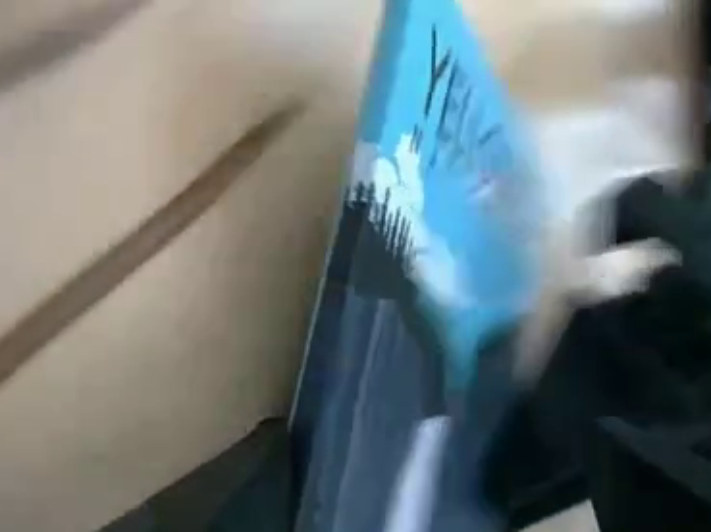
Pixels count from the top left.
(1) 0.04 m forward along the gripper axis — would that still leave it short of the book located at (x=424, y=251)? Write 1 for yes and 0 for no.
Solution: 0
